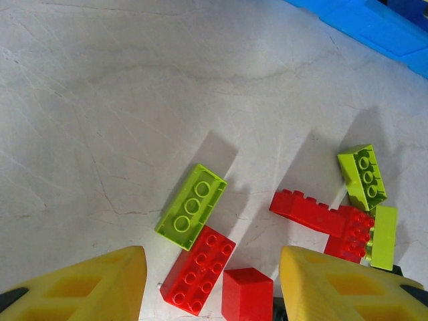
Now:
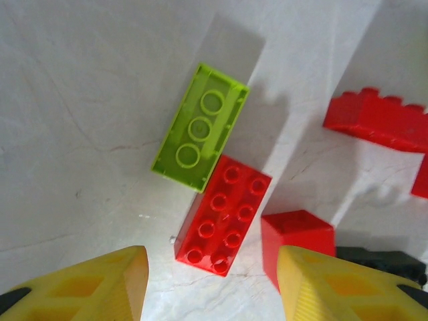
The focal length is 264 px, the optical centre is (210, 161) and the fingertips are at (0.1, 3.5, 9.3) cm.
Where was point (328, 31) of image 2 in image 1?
[276, 149]
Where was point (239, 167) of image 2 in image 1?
[216, 235]
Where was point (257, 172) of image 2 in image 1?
[227, 239]
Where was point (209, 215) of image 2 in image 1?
[193, 267]
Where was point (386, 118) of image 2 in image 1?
[306, 211]
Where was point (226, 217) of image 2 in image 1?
[203, 270]
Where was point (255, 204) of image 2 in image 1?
[224, 261]
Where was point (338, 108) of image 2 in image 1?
[279, 200]
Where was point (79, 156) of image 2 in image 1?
[102, 216]
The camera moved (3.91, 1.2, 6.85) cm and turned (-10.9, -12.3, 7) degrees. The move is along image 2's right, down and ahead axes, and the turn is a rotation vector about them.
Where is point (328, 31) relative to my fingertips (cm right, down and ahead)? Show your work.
In image 1: (276, 149)
Lens distortion: small
Without the rotation = (276, 149) rotated by (10.9, 12.3, -7) degrees = (338, 82)
Parallax in y = 82 − 31 = 51 px
Pixels from centre = 82 − 161 = -79 px
Depth = (focal length × move down − pixels from centre × move ahead) / parallax = (264 × 1.2 − (-79) × 6.85) / 51 = (316.8 − (-541.15)) / 51 = 857.95 / 51 = 16.8 cm
Right of the camera ≈ 7.6 cm
Down from the camera ≈ -8.4 cm
Offset = (right, down, depth) − fingertips = (7.6, -8.4, 16.8) − (0.1, 3.5, 9.3) = (7.5, -11.9, 7.5) cm
Would closing now pinch that exact spot? no
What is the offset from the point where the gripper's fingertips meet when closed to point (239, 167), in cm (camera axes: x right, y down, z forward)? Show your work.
In image 1: (216, 235)
Lens distortion: small
Without the rotation = (216, 235) rotated by (10.9, 12.3, -7) degrees = (279, 180)
Parallax in x = 279 − 239 = 40 px
Pixels from centre = 279 − 210 = 69 px
Depth = (focal length × move right − pixels from centre × move ahead) / parallax = (264 × 3.91 − 69 × 6.85) / 40 = (1032.24 − 472.65) / 40 = 559.59 / 40 = 14.0 cm
Right of the camera = (x − centre x) × depth / focal length = (239 − 210) × 14.0 / 264 = 1.5 cm
Down from the camera = (y − centre y) × depth / focal length = (167 − 161) × 14.0 / 264 = 0.3 cm
Offset = (right, down, depth) − fingertips = (1.5, 0.3, 14.0) − (0.1, 3.5, 9.3) = (1.4, -3.2, 4.7) cm
Would closing now pinch that exact spot? no
